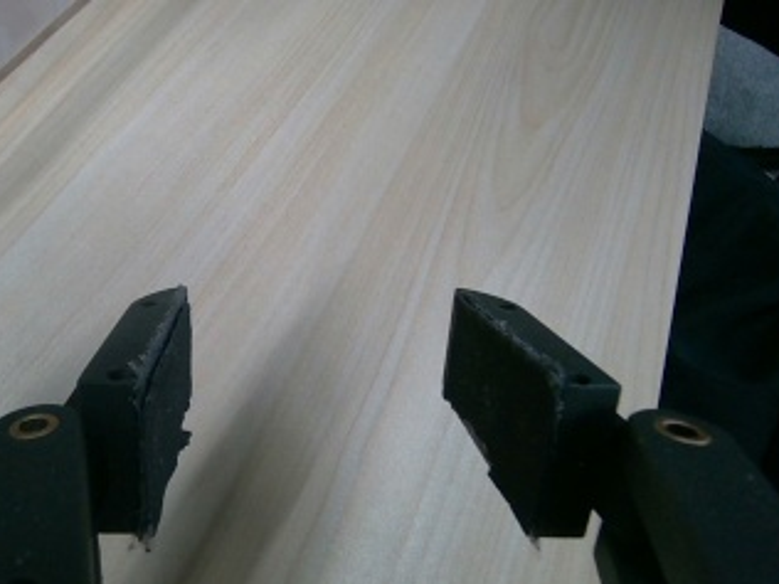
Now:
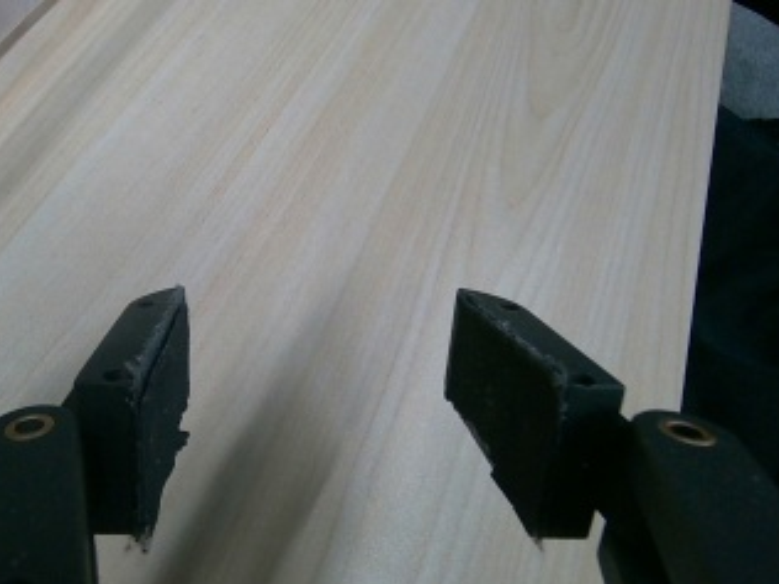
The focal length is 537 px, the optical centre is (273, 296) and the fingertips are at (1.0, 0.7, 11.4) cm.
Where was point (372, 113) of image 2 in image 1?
[374, 118]
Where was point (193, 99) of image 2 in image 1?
[206, 100]
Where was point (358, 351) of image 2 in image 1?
[353, 337]
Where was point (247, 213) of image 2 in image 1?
[253, 205]
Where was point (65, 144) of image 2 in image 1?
[86, 136]
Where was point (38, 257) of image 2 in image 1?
[58, 238]
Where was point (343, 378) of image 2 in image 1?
[339, 361]
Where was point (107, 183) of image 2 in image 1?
[124, 174]
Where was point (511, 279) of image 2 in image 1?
[500, 278]
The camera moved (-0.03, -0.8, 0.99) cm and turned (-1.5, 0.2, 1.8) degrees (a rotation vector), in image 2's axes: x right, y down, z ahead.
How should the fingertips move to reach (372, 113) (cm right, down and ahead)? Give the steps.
Same point in image 1: (374, 118)
Lens distortion: small
Without the rotation = (374, 118) rotated by (1.5, -0.2, -1.8) degrees = (367, 99)
Parallax in y = 99 - 113 = -14 px
Pixels from centre = 99 - 296 = -197 px
Depth = (focal length * move down - pixels from centre * move ahead) / parallax = (537 * (-0.8) - (-197) * 0.99) / (-14) = (-429.6 - (-195.03)) / (-14) = -234.57 / (-14) = 16.8 cm
Right of the camera = (x - centre x) * depth / focal length = (372 - 273) * 16.8 / 537 = 3.1 cm
Down from the camera = (y - centre y) * depth / focal length = (113 - 296) * 16.8 / 537 = -5.7 cm
Offset = (right, down, depth) - fingertips = (3.1, -5.7, 16.8) - (1.0, 0.7, 11.4) = (2.1, -6.4, 5.4) cm
Is that point where the fingertips would close? no
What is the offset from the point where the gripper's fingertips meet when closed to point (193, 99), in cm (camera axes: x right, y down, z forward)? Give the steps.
Same point in image 1: (206, 100)
Lens distortion: small
Without the rotation = (206, 100) rotated by (1.5, -0.2, -1.8) degrees = (197, 86)
Parallax in y = 86 - 99 = -13 px
Pixels from centre = 86 - 296 = -210 px
Depth = (focal length * move down - pixels from centre * move ahead) / parallax = (537 * (-0.8) - (-210) * 0.99) / (-13) = (-429.6 - (-207.9)) / (-13) = -221.7 / (-13) = 17.1 cm
Right of the camera = (x - centre x) * depth / focal length = (193 - 273) * 17.1 / 537 = -2.5 cm
Down from the camera = (y - centre y) * depth / focal length = (99 - 296) * 17.1 / 537 = -6.3 cm
Offset = (right, down, depth) - fingertips = (-2.5, -6.3, 17.1) - (1.0, 0.7, 11.4) = (-3.5, -7.0, 5.7) cm
Is that point where the fingertips would close? no
